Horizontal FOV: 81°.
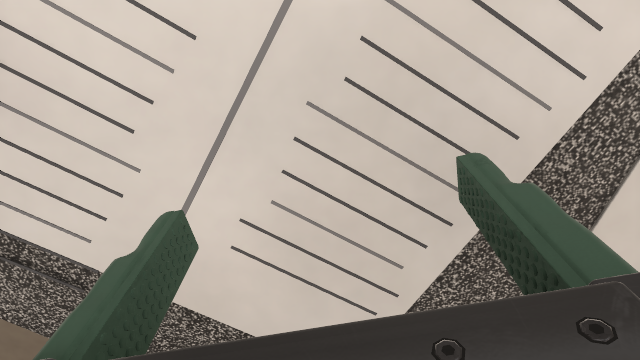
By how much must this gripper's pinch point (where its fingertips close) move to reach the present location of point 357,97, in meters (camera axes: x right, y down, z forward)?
(0.022, -0.058, 0.066)

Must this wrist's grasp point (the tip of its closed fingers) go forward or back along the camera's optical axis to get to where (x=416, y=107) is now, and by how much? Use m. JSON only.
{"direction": "forward", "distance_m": 0.068}

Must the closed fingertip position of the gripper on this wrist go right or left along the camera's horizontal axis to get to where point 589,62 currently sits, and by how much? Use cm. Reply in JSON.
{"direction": "right", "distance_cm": 15.1}

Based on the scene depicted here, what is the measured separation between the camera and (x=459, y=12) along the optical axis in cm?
19.9

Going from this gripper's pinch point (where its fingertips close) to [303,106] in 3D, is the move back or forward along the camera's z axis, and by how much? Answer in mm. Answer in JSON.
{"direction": "forward", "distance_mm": 68}

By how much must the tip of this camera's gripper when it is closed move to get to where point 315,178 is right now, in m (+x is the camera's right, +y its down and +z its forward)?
(-0.003, -0.011, 0.087)

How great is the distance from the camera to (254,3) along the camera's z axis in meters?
0.198

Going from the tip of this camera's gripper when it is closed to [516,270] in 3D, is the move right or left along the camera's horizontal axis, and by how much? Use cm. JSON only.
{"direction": "right", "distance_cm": 5.4}

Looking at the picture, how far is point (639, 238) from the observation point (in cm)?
25.7

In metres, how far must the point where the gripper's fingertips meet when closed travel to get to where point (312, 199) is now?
0.094

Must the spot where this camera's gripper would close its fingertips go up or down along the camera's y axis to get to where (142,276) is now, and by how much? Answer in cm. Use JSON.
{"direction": "down", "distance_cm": 2.1}

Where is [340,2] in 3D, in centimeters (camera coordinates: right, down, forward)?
(1.1, -9.4, 19.7)

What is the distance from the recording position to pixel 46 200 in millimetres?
247

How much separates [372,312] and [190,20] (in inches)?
9.15

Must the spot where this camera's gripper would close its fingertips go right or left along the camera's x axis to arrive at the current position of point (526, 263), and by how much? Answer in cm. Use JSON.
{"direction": "right", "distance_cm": 5.3}

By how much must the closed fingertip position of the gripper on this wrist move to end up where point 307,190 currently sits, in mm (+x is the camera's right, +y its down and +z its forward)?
(-8, -3, 91)

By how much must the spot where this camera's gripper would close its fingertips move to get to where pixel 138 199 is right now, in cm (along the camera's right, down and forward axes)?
(-12.0, 0.3, 9.4)

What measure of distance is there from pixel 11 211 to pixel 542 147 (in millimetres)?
348

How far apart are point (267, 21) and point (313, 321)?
0.216 m

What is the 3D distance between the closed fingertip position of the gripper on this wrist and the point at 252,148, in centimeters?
9.4
